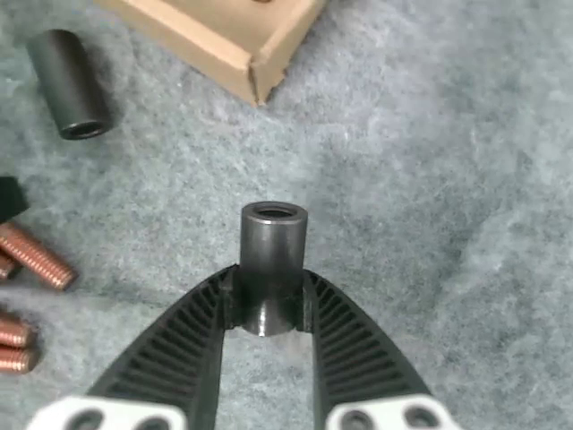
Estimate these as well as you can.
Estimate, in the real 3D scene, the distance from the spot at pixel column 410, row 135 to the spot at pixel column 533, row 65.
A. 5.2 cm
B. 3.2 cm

A.

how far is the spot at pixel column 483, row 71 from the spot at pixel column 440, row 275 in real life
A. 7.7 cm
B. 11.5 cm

A.

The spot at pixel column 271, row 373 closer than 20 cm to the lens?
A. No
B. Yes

B.

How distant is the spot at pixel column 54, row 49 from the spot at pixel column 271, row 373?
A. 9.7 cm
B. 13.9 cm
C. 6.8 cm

B.

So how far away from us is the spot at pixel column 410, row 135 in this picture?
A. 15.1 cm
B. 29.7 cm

A.

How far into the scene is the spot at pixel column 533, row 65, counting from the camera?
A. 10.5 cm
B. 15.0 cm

B.

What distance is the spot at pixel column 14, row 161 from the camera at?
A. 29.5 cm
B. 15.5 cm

B.

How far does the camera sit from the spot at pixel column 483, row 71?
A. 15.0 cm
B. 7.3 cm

A.

